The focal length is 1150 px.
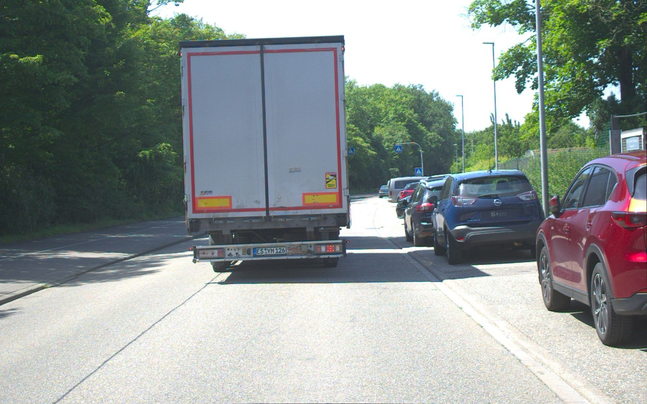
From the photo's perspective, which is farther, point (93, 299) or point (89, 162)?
point (89, 162)

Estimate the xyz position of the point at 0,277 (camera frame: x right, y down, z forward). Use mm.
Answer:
(-5873, 1445, 21132)

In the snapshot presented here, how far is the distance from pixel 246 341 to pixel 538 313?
3501 millimetres

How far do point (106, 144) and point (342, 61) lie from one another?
115ft

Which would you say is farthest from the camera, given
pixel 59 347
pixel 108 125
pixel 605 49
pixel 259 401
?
pixel 108 125

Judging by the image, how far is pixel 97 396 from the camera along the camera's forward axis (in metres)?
8.39

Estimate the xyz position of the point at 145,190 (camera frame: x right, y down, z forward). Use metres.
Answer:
(-8.77, -0.40, 57.57)

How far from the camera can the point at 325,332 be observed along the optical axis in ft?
38.1

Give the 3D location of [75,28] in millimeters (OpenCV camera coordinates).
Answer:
(-7162, -4917, 33687)

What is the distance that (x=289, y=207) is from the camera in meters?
17.5

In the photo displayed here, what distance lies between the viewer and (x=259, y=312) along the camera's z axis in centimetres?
1346

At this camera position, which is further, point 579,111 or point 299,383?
point 579,111

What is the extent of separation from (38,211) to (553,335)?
2803 cm

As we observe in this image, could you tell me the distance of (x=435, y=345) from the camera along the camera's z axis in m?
10.7

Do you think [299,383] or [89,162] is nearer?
[299,383]

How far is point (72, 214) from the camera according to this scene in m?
45.8

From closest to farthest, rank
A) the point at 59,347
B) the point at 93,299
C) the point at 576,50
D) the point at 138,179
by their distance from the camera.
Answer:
the point at 59,347 → the point at 93,299 → the point at 576,50 → the point at 138,179

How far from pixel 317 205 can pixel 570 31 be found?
638 inches

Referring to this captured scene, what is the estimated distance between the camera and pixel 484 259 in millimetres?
20353

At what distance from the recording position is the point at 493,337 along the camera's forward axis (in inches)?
437

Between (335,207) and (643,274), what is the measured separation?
8.52 meters

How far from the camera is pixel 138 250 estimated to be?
1164 inches

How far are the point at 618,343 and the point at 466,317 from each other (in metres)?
3.17
